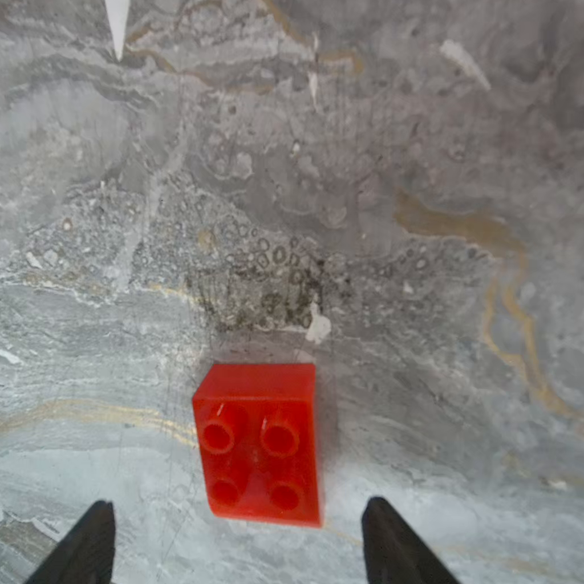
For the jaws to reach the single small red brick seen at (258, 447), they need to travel 4 millimetres to the right, 9 millimetres up and 14 millimetres forward.
